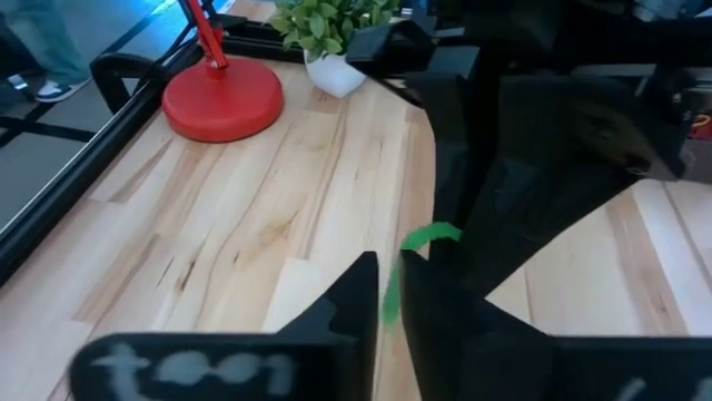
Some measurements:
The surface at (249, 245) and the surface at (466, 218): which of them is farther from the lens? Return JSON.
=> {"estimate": "surface at (249, 245)"}
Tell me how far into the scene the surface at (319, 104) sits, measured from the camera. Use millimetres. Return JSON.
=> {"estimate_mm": 484}
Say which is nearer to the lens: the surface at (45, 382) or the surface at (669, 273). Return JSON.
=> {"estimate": "surface at (45, 382)"}
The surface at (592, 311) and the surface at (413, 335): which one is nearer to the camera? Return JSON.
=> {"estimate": "surface at (413, 335)"}
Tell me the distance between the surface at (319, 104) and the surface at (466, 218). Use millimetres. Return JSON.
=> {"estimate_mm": 397}
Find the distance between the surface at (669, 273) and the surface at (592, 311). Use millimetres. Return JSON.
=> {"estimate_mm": 99}
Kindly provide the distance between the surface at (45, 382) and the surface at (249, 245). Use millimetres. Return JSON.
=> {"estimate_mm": 175}
